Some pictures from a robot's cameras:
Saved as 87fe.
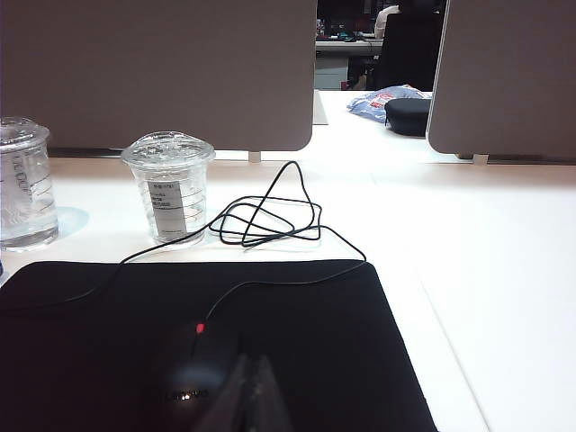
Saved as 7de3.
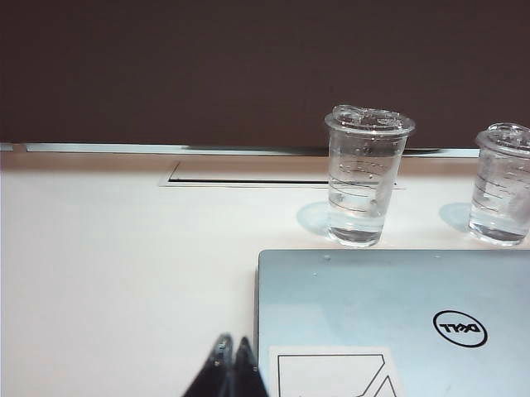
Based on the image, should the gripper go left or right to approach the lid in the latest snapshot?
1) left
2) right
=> 2) right
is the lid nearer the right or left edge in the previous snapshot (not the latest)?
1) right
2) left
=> 2) left
